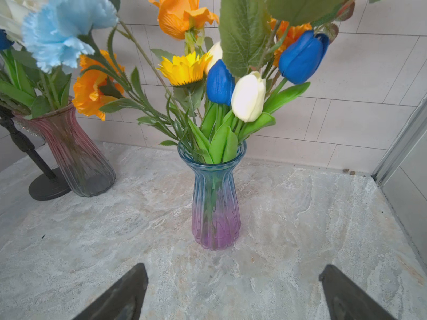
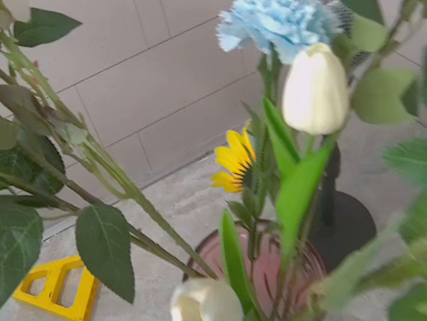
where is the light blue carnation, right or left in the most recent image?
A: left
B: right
B
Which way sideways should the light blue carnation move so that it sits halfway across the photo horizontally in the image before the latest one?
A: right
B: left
A
